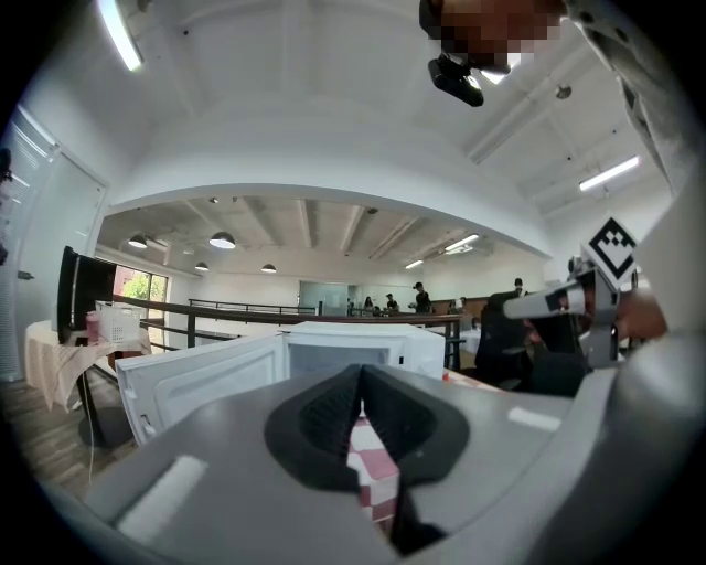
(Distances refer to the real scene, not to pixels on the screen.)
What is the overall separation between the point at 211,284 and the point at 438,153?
282.24 inches

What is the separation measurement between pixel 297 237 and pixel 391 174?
15.099 ft

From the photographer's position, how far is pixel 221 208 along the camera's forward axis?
3.711 metres

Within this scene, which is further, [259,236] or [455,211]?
[259,236]

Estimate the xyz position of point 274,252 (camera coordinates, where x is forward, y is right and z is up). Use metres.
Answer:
(5.361, -2.807, 1.036)

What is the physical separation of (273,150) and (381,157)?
121.2 centimetres

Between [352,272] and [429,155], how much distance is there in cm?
435.5

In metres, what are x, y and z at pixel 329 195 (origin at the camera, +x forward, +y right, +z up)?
(1.559, -0.265, 0.872)

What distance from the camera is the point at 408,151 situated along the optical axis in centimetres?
177.3

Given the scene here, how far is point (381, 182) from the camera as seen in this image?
5.242 feet

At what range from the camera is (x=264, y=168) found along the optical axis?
4.459 ft

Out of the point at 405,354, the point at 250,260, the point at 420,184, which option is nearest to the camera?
the point at 405,354

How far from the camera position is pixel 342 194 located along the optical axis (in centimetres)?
154.7

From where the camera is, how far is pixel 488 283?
4415mm

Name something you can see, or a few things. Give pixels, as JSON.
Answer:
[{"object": "checkered tablecloth", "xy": [371, 470]}]

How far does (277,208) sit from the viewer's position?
4.284 metres

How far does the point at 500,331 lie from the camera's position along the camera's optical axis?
1.163 m

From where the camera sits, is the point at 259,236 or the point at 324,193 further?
the point at 259,236
